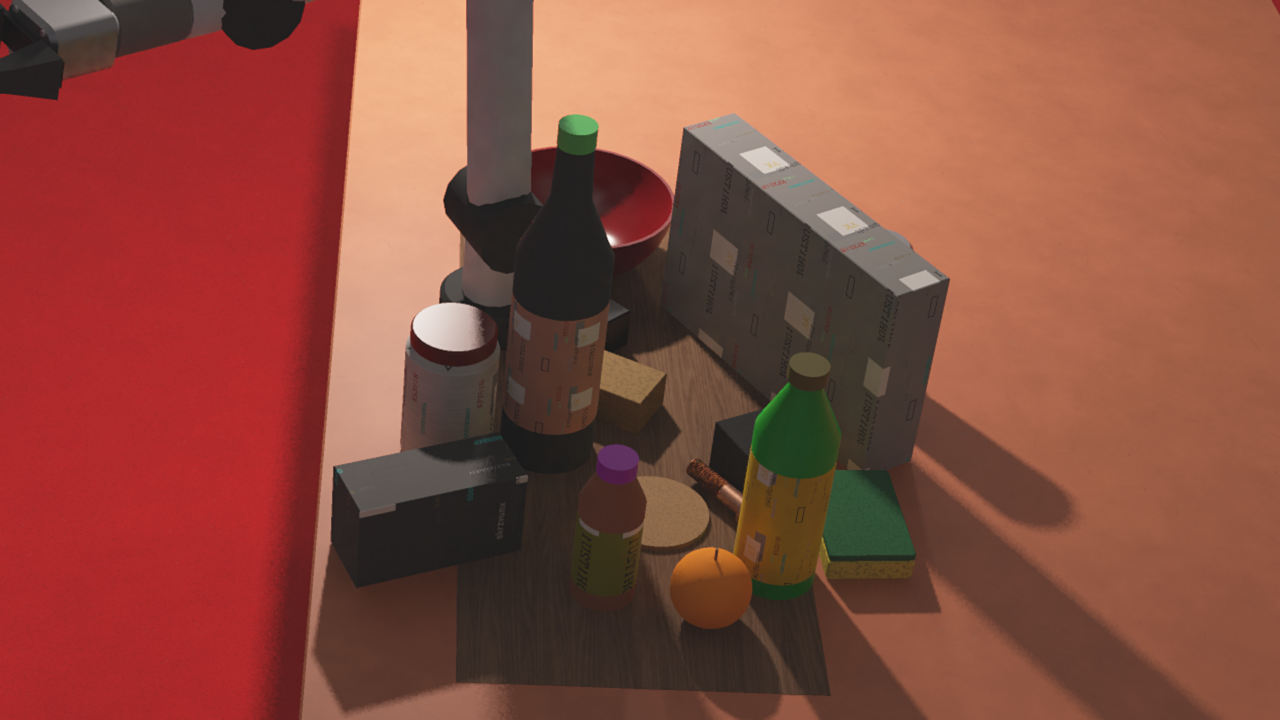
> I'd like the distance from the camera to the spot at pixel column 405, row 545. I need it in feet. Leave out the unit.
5.9
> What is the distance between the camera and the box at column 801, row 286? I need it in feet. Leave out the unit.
6.4
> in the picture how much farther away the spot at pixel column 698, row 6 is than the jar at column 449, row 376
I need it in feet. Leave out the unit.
2.5
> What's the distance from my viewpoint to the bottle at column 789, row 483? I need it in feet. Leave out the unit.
5.8
